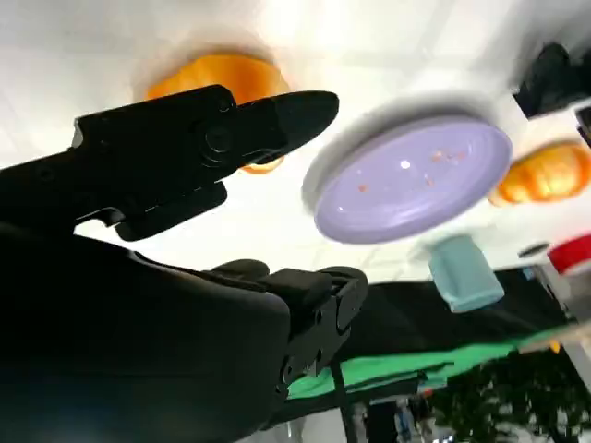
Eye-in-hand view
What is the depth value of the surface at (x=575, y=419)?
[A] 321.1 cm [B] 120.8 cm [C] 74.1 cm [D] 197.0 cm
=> A
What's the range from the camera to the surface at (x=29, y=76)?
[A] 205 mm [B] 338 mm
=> A
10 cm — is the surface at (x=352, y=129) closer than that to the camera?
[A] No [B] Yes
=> A
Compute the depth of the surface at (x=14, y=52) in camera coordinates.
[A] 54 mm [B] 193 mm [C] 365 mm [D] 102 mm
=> B
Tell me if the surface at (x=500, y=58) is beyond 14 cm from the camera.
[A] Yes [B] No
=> A
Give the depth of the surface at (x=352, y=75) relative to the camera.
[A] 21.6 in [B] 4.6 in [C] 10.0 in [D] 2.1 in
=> C
